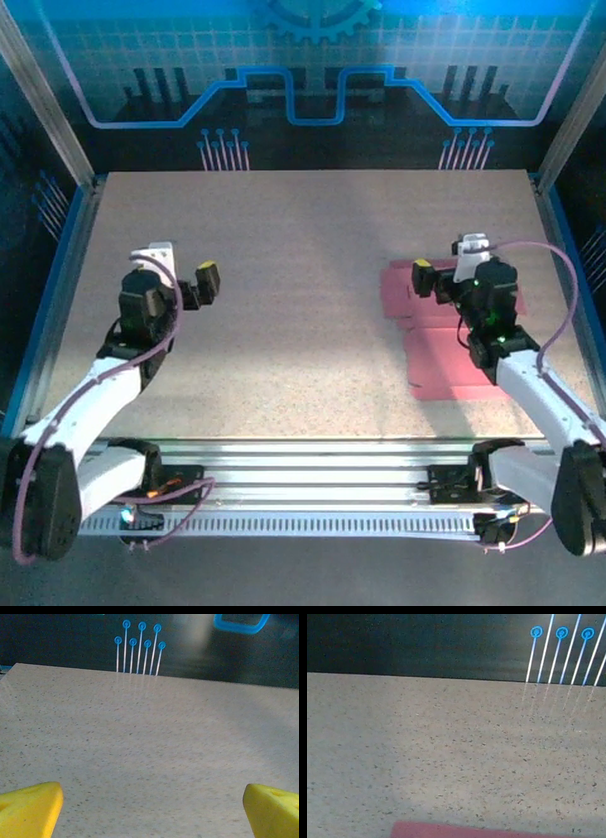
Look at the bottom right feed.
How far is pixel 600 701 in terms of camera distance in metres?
0.484

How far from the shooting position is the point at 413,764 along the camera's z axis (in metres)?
0.376

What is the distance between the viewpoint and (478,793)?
343 mm

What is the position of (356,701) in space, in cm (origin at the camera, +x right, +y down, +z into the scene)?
(-16.3, -4.0, 47.9)

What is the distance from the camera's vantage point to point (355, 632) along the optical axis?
1.626ft

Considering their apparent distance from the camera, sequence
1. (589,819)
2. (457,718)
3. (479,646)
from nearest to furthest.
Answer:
(589,819)
(457,718)
(479,646)

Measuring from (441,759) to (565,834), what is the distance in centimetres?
16.8

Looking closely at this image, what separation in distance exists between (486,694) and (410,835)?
27.3 cm

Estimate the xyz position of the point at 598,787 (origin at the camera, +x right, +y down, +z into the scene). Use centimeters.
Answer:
(16.6, 7.3, 35.3)

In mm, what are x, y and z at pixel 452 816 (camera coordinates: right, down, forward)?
(-5, 99, 317)

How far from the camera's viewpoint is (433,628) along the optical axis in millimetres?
482

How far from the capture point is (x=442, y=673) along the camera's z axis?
0.530 metres

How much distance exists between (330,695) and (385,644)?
0.412 feet

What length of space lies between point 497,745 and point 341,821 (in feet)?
0.715

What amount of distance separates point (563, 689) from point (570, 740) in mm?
125

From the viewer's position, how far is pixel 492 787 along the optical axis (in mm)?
350

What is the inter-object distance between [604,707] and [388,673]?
0.358m

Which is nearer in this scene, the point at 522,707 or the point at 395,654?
the point at 522,707

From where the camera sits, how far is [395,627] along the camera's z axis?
48.5 centimetres

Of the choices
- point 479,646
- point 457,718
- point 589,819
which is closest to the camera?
point 589,819

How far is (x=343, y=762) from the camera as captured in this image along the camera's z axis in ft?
1.234

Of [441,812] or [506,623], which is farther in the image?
[506,623]

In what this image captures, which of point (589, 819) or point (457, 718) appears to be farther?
point (457, 718)
